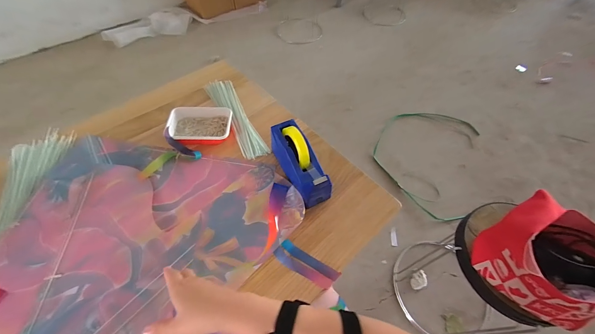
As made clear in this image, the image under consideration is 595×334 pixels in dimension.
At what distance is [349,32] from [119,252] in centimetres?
203.3

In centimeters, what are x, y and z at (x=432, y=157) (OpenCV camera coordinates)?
(65.6, -4.9, 128.5)

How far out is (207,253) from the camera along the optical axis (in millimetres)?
563

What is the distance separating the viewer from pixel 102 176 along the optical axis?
64.8 centimetres

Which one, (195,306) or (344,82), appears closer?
(195,306)

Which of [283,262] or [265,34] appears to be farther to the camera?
[265,34]

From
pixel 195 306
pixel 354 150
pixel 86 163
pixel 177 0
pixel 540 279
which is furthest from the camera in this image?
pixel 177 0

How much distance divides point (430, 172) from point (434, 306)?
61.0 cm

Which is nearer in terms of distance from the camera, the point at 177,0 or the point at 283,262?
the point at 283,262

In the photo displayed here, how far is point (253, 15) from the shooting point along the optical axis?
206.4 cm

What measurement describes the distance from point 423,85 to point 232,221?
143.6cm

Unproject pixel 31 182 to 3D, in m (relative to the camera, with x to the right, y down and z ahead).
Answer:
(-0.626, 0.035, 0.637)

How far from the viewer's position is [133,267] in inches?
21.13

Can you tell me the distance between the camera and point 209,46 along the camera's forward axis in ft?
5.732

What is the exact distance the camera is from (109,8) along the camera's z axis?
1.891m

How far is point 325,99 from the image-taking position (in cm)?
155.6

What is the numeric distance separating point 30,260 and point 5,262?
40 mm

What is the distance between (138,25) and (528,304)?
8.084ft

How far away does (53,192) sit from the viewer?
2.016 feet

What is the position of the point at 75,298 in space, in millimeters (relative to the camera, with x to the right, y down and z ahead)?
(-410, 244, 503)

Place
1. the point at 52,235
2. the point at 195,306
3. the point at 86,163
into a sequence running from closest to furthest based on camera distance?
1. the point at 195,306
2. the point at 52,235
3. the point at 86,163

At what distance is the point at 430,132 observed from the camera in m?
1.307

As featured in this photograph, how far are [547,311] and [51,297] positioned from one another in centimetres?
94.2
